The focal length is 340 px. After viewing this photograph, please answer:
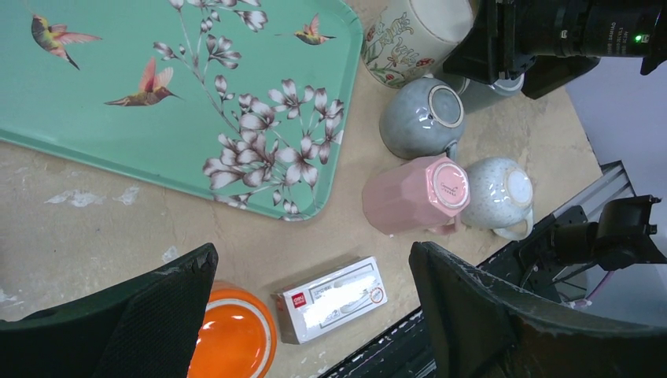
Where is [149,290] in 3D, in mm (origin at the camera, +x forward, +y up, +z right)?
(95, -28, -54)

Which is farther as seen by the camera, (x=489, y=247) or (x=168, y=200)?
(x=489, y=247)

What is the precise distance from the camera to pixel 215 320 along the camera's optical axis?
9.85 inches

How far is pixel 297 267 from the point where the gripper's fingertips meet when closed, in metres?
0.23

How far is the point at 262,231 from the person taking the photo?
36.3cm

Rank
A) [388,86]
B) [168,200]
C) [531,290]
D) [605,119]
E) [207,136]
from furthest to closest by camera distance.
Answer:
1. [605,119]
2. [531,290]
3. [388,86]
4. [207,136]
5. [168,200]

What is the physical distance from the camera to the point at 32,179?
28.7cm

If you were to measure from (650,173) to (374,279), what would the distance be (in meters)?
0.66

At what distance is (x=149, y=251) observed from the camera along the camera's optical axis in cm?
31.4

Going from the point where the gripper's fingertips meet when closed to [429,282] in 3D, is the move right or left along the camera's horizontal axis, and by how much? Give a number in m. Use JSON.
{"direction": "right", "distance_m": 0.045}

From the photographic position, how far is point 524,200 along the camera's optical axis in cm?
42.4

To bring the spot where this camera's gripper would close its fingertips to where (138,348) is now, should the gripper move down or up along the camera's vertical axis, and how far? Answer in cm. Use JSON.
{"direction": "down", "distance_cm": 1.7}

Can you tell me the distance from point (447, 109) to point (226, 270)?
11.99 inches

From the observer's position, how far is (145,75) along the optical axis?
338 millimetres

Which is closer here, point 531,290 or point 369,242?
point 369,242

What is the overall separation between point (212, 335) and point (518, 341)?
23.2 cm

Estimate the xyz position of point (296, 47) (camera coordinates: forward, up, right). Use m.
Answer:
(0.420, 0.180, -0.053)

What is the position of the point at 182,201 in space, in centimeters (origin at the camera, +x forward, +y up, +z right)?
(33.4, -0.9, -15.4)

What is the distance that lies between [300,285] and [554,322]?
0.29m

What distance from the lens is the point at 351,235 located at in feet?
1.34

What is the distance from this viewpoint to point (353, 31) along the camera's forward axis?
1.508ft

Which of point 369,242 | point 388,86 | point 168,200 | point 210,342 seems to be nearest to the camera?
point 210,342

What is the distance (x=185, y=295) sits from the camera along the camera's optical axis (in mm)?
117

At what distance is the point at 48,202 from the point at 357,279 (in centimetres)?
29.3

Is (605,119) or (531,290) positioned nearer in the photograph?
(531,290)

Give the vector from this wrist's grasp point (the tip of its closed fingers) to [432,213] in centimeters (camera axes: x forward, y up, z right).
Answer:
(19.2, 0.4, 10.3)

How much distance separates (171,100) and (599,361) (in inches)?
14.97
